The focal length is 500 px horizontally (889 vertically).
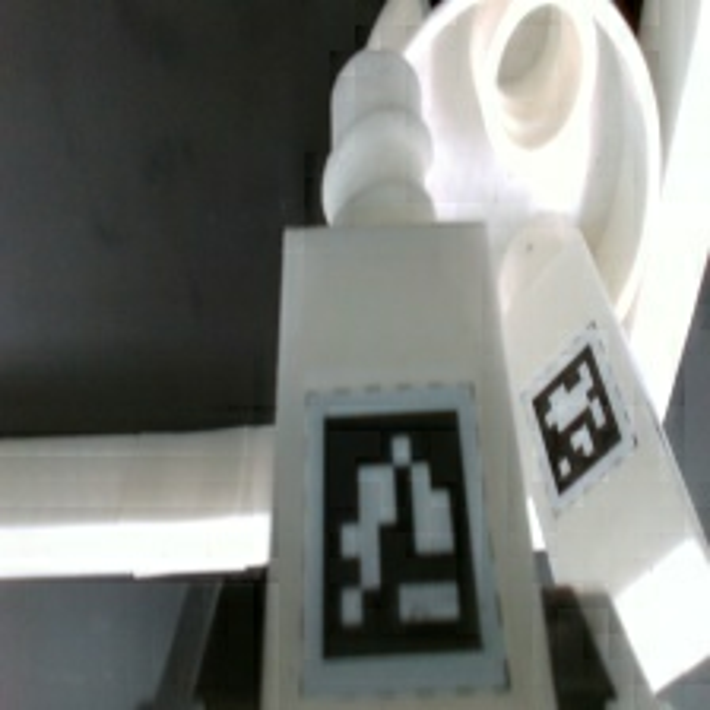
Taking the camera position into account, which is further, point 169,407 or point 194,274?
point 169,407

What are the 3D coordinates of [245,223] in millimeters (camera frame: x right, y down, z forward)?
(-45, -28, 195)

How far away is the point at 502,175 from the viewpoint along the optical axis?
178 mm

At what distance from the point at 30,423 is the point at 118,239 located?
80 mm

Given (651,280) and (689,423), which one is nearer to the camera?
(651,280)

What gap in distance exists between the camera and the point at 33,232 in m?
0.195

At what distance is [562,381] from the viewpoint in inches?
6.15

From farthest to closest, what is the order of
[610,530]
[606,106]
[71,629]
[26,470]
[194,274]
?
[71,629]
[26,470]
[194,274]
[606,106]
[610,530]

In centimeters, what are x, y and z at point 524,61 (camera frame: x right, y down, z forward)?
(5.4, -5.3, 16.4)

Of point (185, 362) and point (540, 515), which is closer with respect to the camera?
point (540, 515)

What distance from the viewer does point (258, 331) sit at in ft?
0.703

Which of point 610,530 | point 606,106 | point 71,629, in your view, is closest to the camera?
point 610,530

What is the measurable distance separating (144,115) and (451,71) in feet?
0.354

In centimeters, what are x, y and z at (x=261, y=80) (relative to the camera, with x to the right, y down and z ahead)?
(-3.4, -5.3, 17.5)

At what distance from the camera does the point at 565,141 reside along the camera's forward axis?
5.93 inches

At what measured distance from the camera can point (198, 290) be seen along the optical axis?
206 millimetres

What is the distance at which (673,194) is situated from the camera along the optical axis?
0.521 ft

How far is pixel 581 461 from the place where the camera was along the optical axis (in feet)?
0.483

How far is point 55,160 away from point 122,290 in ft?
0.118

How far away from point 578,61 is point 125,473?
201 mm

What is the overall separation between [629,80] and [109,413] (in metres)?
0.220

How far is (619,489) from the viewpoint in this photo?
5.45 inches

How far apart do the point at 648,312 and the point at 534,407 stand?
0.050 m
